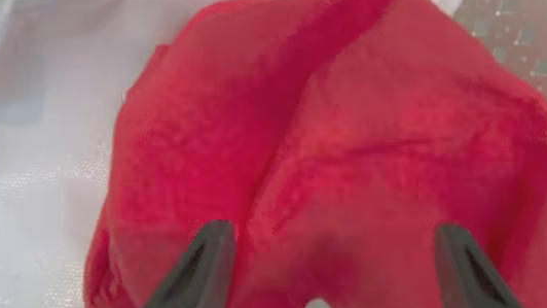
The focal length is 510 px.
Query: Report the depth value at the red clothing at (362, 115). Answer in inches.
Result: It's roughly 5.2 in from the lens.
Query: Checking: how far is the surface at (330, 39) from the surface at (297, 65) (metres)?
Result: Around 0.012 m, point to point.
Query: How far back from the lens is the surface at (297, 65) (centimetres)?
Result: About 14.1 cm.
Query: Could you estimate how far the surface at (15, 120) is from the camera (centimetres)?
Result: The depth is 17.1 cm.
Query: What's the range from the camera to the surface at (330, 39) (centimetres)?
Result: 14.3 cm.
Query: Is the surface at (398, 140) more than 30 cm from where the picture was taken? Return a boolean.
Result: False
